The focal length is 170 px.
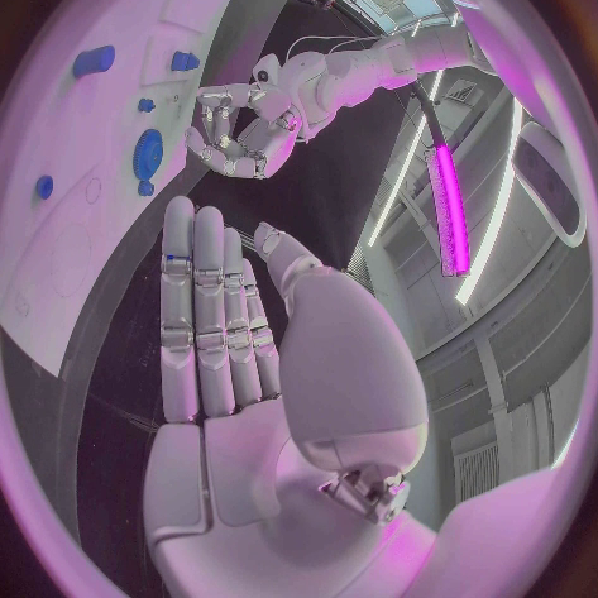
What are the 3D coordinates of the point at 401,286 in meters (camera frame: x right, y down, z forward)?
(1.657, -0.159, 2.477)

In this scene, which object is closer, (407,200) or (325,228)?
(325,228)

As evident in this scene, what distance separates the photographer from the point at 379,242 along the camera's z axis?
9.118 feet

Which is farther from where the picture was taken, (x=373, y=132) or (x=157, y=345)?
(x=373, y=132)

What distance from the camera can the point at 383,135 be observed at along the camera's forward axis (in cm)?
81.1

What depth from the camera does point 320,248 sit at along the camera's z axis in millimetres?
1210

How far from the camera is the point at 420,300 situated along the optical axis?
2185 mm

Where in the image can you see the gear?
(151, 157)

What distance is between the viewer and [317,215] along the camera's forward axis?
1.043 metres

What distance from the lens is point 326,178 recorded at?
90.3 cm

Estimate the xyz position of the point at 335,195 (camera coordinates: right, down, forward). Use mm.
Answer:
(233, -519, 980)

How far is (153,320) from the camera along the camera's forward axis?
23.44 inches

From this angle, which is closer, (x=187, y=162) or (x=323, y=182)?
(x=187, y=162)

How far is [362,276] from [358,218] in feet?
2.417

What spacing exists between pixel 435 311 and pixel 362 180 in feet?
6.426

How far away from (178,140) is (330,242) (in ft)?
3.572

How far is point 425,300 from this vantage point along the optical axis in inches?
83.02

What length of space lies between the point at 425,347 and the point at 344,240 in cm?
193.8
